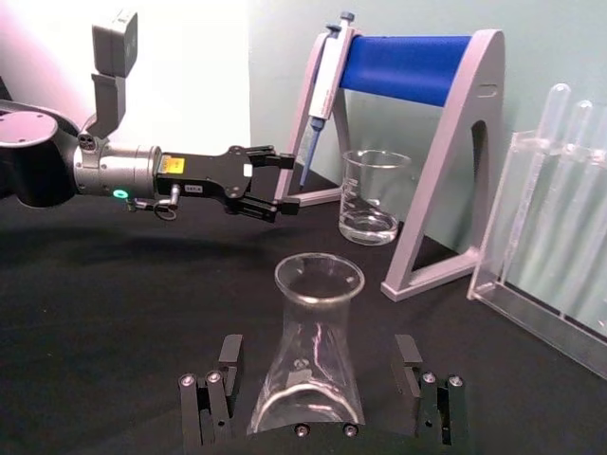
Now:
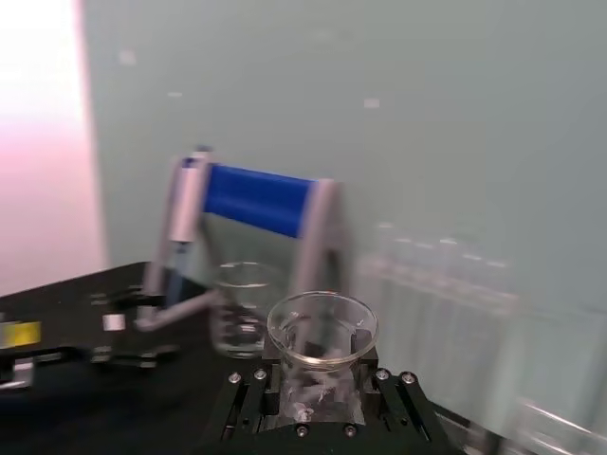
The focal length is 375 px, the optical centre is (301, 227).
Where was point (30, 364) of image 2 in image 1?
[178, 189]
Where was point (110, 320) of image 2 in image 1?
[245, 168]
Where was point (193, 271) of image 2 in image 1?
[324, 170]
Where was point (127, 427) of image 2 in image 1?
[252, 272]
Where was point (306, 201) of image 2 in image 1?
[458, 59]
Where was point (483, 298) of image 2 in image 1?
out of view
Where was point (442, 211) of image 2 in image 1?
out of view
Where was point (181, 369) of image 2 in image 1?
[304, 241]
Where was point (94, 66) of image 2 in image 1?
out of view
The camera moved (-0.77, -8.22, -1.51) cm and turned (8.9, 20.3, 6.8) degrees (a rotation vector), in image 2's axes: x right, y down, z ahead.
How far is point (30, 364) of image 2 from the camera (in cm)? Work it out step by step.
Match in image 1: (178, 189)
Lens distortion: small
With the camera's turn undone = (178, 189) rotated by (-8.9, -20.3, -6.8) degrees = (2, 273)
Shift in y = 273 - 364 = -91 px
Pixels from centre = 273 - 227 = 46 px
Depth = (focal length · move down - pixels from centre · move ahead) / shift = (375 · (-8.22) - 46 · (-1.51)) / (-91) = (-3082.5 - (-69.46)) / (-91) = -3013.04 / (-91) = 33.1 cm
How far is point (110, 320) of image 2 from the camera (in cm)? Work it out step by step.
Match in image 1: (245, 168)
Lens distortion: small
With the camera's turn undone = (245, 168) rotated by (-8.9, -20.3, -6.8) degrees = (92, 240)
Shift in y = 240 - 320 = -80 px
Pixels from centre = 240 - 227 = 13 px
Depth = (focal length · move down - pixels from centre · move ahead) / shift = (375 · (-8.22) - 13 · (-1.51)) / (-80) = (-3082.5 - (-19.63)) / (-80) = -3062.87 / (-80) = 38.3 cm
